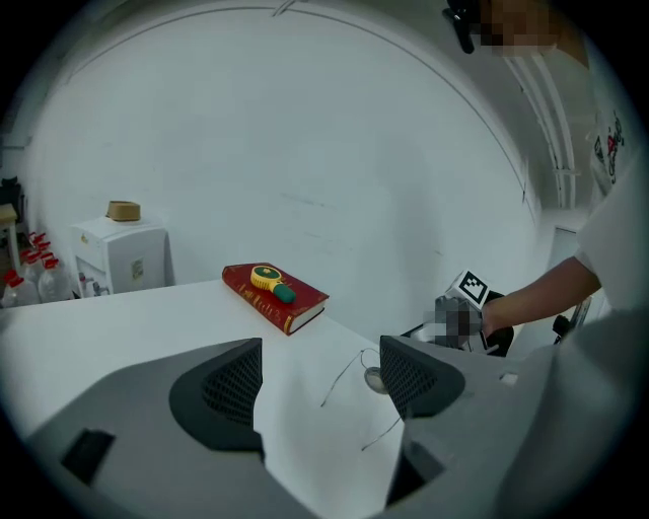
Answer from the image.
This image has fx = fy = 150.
[request] What distance is point (x=289, y=272) from the camera at?
Options: 36 centimeters | 21 centimeters | 61 centimeters | 104 centimeters
[reply] 61 centimeters
[request] Compute the depth of point (x=322, y=276) in camera coordinates.
Options: 64 centimeters | 123 centimeters
[reply] 64 centimeters
[request] Please tell me the depth of point (x=407, y=368) as seen from the camera.
Options: 4 centimeters | 6 centimeters
[reply] 6 centimeters
